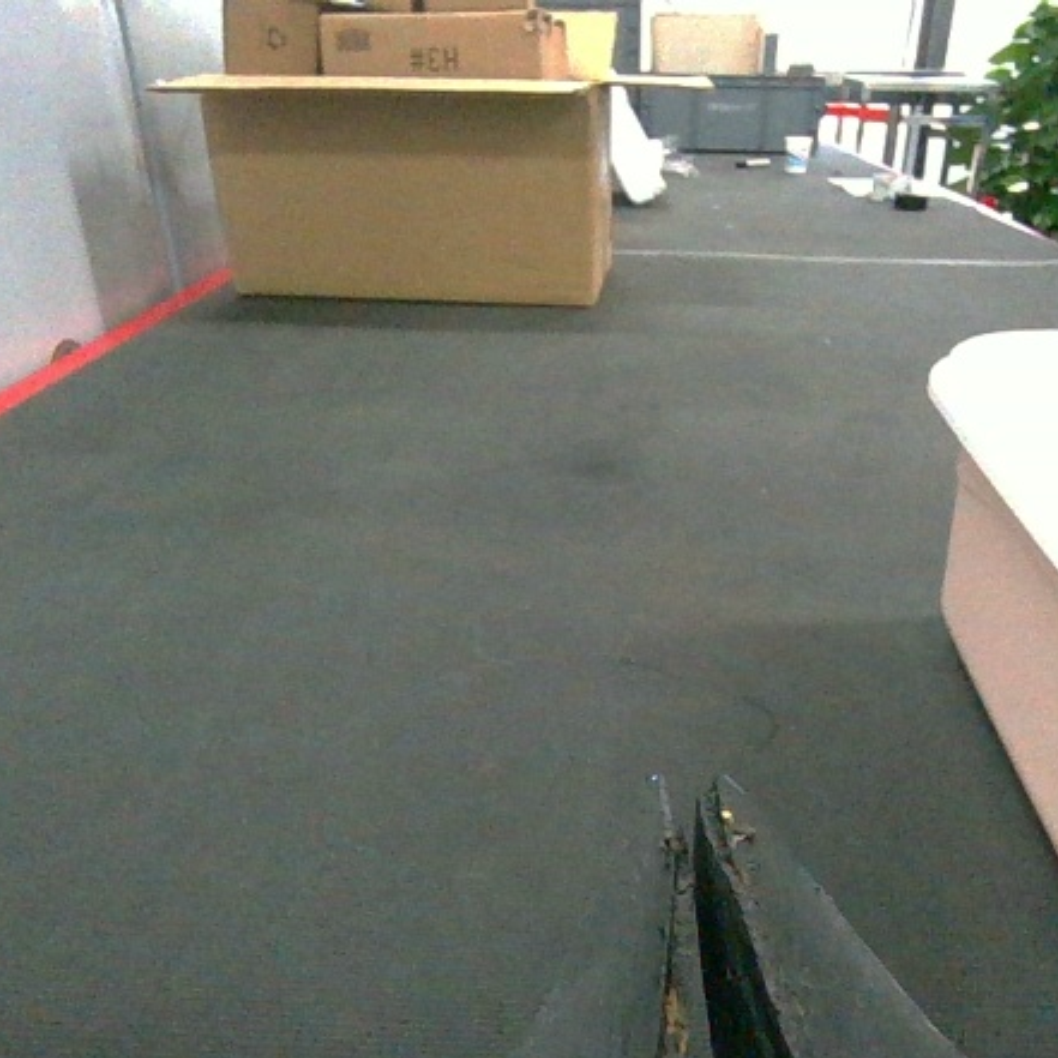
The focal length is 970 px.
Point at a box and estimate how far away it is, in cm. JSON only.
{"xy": [277, 49], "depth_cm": 110.8}
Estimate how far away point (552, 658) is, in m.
0.515
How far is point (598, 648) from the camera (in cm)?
52.5
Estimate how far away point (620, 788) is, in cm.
42.7
